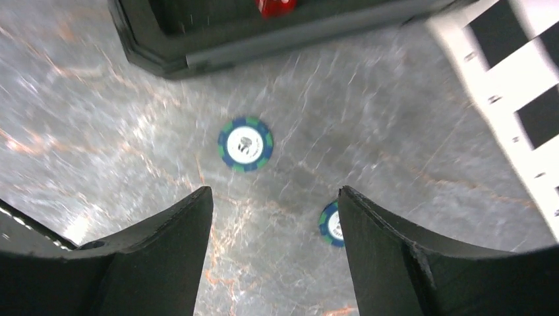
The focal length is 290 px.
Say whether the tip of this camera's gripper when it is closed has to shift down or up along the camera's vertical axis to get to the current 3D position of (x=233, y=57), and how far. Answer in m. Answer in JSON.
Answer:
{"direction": "up", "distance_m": 0.069}

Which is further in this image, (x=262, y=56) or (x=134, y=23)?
(x=262, y=56)

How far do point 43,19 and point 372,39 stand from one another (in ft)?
0.737

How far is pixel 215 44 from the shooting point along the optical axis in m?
0.138

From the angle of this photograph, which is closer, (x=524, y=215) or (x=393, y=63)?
(x=393, y=63)

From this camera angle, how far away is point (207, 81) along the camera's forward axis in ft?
0.661

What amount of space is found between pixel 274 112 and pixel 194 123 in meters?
0.059

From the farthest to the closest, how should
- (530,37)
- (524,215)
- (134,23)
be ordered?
(524,215) > (530,37) > (134,23)

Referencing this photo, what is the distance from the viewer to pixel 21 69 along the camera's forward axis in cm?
19.7

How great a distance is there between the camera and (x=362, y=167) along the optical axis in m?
0.217

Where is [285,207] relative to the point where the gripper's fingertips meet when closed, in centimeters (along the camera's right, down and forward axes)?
(0.7, 2.1, 7.2)

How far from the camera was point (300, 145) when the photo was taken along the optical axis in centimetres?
21.2

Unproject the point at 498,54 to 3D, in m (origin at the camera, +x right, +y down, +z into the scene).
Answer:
(0.156, -0.074, 0.200)

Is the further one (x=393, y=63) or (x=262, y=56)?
(x=393, y=63)

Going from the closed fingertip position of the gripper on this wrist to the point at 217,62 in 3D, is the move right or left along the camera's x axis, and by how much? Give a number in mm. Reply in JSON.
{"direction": "left", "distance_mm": 30}

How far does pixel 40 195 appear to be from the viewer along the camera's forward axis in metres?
0.215

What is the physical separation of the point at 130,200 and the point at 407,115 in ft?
0.716

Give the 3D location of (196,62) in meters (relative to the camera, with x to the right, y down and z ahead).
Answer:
(-0.040, -0.047, 0.139)

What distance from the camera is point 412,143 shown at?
0.214 meters

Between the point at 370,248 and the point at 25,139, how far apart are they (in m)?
0.247

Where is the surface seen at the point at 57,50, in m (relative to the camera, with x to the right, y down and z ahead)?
(-0.152, -0.075, 0.195)

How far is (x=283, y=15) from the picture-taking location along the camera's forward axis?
0.139 meters

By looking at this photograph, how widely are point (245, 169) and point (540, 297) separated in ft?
0.604

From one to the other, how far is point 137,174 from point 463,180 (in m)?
0.250

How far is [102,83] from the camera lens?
200mm

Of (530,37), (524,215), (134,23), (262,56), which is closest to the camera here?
(134,23)

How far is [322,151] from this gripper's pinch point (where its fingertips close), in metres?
0.076
